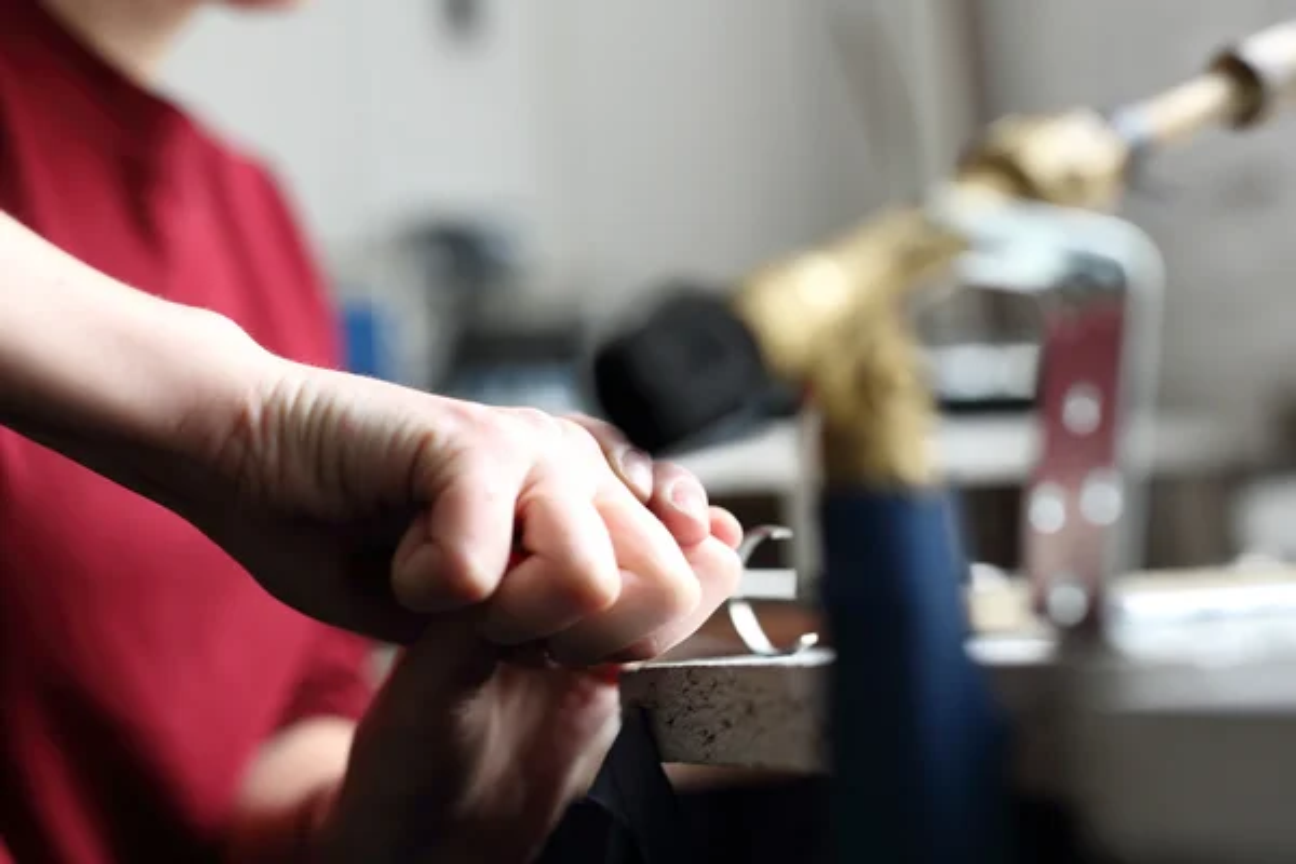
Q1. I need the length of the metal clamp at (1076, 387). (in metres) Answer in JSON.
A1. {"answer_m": 0.139}

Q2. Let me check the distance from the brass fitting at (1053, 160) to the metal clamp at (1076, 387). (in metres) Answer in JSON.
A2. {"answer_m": 0.119}

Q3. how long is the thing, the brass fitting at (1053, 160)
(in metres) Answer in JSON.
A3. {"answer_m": 0.047}

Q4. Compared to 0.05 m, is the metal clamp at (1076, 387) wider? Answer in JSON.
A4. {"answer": false}

